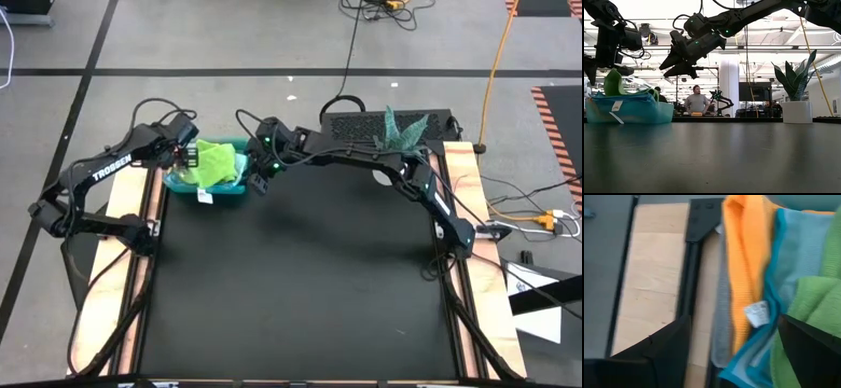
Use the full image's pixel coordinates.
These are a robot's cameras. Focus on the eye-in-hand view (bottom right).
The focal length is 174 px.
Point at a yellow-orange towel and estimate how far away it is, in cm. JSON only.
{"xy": [742, 264], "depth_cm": 14.9}
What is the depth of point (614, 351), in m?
0.280
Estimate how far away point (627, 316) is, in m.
0.280
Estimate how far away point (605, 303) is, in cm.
137.3
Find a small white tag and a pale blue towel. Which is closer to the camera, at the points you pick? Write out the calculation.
Small white tag: pixel (757, 313), depth: about 14.3 cm
Pale blue towel: pixel (801, 243), depth: about 16.9 cm
Compare the depths: 14.3 < 16.9
Closer to the camera: small white tag
